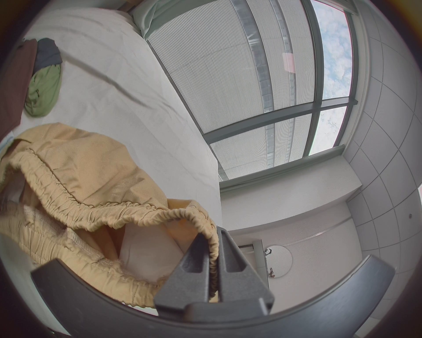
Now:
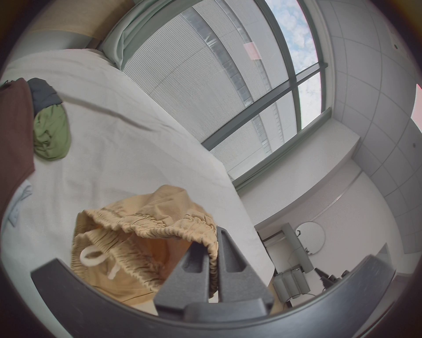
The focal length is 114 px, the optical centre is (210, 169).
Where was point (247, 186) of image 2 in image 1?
[232, 191]
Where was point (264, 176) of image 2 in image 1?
[255, 187]
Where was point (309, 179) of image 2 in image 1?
[297, 207]
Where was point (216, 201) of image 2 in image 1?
[188, 197]
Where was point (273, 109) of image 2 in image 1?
[290, 126]
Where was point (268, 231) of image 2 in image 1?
[238, 240]
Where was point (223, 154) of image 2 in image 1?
[222, 152]
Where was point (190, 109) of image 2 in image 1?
[203, 96]
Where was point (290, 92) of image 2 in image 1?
[310, 115]
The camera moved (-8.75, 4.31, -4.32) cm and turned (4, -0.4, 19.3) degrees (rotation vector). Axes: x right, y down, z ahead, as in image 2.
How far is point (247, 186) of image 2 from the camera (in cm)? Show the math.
Match in image 1: (232, 191)
Lens distortion: small
Without the rotation = (232, 191) rotated by (-4, 0.4, -19.3) degrees = (241, 190)
Parallax in x = 241 - 247 = -6 px, too small to triangulate
Depth by eye ≈ 207.6 cm
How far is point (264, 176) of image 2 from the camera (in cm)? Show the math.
Match in image 1: (255, 187)
Lens distortion: small
Without the rotation = (255, 187) rotated by (-4, 0.4, -19.3) degrees = (261, 179)
Parallax in x = 261 - 264 = -3 px, too small to triangulate
Depth by eye ≈ 197.1 cm
